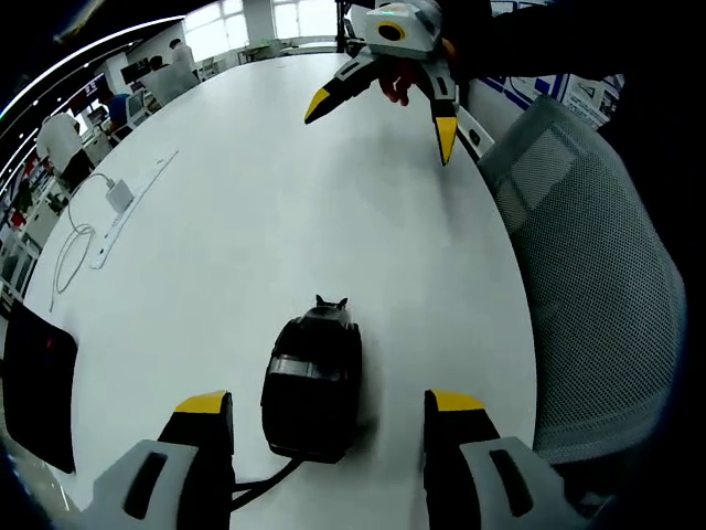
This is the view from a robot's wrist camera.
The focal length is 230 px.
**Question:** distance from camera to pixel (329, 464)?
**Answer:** 5 in

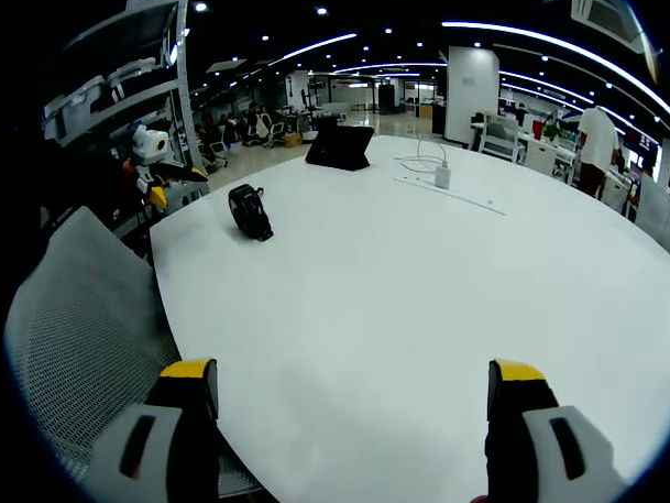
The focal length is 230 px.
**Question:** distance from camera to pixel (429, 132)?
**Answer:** 180 in

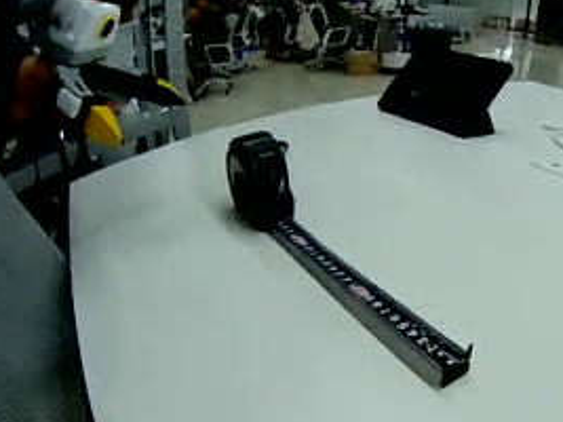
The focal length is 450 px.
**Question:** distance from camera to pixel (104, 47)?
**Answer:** 19 in

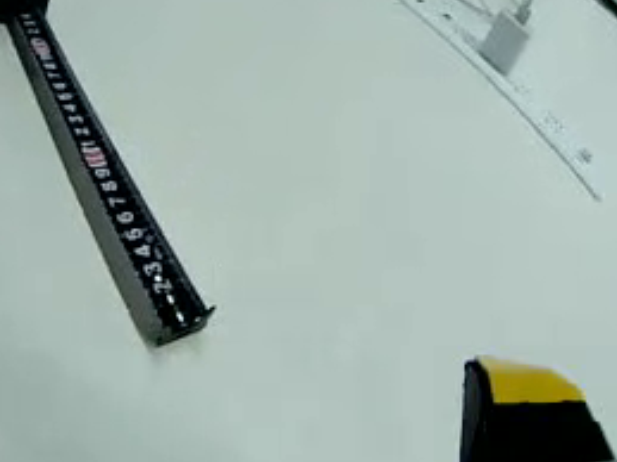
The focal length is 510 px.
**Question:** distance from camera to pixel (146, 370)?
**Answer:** 8 in

